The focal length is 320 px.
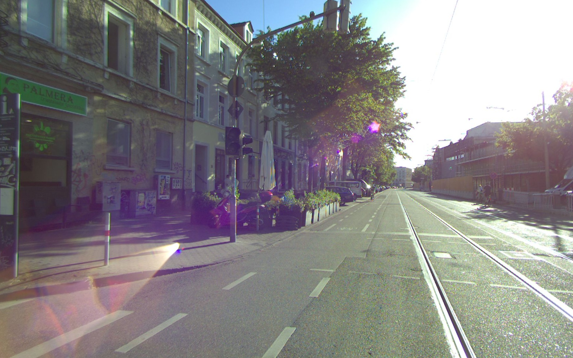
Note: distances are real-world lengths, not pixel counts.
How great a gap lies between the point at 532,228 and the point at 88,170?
51.2 ft

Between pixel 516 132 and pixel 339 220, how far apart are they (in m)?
26.1

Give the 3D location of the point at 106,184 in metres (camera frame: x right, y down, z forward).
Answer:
(-6.18, 0.18, 11.28)

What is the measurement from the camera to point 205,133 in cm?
1796

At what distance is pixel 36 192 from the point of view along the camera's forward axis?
30.7 feet

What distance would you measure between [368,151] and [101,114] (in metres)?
39.6

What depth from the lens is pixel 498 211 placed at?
18810 millimetres

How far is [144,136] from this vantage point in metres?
13.5

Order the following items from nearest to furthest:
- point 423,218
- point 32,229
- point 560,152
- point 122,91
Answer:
1. point 32,229
2. point 122,91
3. point 423,218
4. point 560,152

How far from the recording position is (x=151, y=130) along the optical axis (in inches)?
546

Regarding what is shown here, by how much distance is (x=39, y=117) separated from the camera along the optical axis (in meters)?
9.43

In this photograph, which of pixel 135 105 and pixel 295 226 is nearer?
pixel 295 226

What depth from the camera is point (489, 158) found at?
2117 inches

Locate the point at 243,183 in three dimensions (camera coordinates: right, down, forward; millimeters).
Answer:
(-2982, 296, 22572)

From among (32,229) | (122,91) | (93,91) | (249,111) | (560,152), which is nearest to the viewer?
(32,229)

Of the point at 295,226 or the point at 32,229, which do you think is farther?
the point at 295,226

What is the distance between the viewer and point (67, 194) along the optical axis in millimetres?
10333

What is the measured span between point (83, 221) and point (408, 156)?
50.0 metres

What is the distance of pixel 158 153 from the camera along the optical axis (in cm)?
1449

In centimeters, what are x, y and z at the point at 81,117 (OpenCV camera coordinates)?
(-668, -192, 1069)

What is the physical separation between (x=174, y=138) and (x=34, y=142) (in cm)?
632

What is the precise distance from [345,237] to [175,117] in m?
9.99

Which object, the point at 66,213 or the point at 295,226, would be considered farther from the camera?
the point at 295,226
